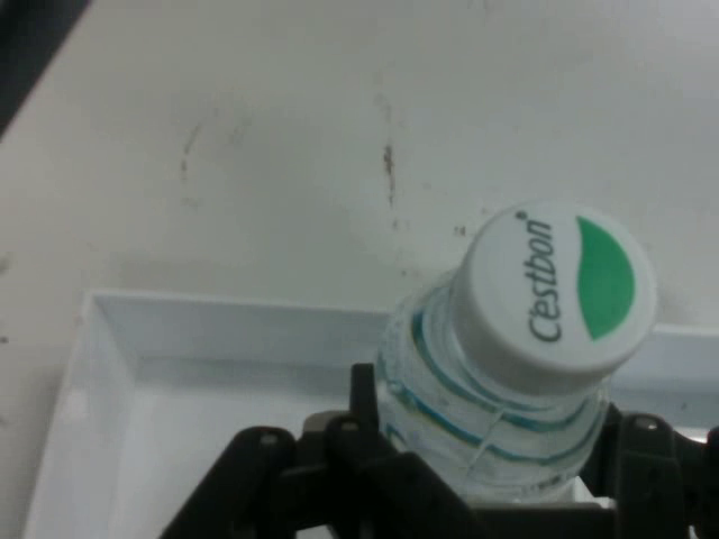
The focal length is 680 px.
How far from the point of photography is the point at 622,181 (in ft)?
1.30

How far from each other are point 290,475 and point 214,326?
179 mm

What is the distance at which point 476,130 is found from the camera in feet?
1.33

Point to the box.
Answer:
(226, 316)

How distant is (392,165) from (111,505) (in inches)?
8.97

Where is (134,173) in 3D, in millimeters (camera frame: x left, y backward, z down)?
(127, -384, -54)

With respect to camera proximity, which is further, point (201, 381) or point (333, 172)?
point (333, 172)

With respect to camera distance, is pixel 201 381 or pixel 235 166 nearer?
pixel 201 381

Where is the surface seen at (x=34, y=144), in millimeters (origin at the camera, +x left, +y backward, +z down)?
(185, -390, -71)

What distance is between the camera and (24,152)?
387mm

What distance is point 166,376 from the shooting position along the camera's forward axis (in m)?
0.33

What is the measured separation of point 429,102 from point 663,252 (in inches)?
6.27

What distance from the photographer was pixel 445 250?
0.37 meters

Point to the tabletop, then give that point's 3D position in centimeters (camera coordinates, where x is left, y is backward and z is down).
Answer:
[282, 135], at (4.6, -39.9, -7.9)

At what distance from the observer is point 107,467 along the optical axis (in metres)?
0.29

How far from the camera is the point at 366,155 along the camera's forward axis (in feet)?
1.30

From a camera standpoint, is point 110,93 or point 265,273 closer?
point 265,273

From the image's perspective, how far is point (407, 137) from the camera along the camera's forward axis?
403 mm

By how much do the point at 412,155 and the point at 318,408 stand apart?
0.16 metres

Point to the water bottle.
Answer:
[556,292]
